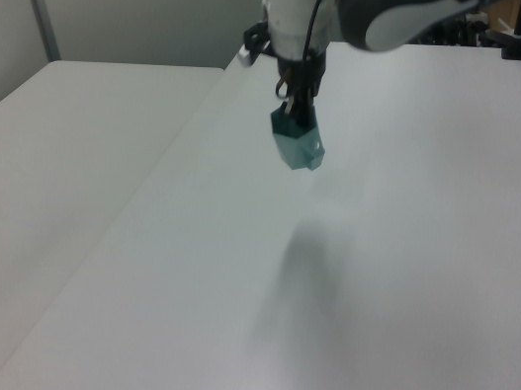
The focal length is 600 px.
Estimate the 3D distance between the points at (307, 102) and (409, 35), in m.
0.252
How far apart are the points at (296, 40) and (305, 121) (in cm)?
21.6
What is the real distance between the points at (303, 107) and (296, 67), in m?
0.114
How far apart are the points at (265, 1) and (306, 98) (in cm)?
16.3
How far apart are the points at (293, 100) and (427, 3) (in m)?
0.273
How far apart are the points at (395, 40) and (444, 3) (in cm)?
6.8
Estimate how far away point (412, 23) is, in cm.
72.5
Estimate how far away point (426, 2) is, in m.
0.714
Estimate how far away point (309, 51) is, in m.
0.853
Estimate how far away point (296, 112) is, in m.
0.951
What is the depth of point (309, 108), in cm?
101.5
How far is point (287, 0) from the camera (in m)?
0.784
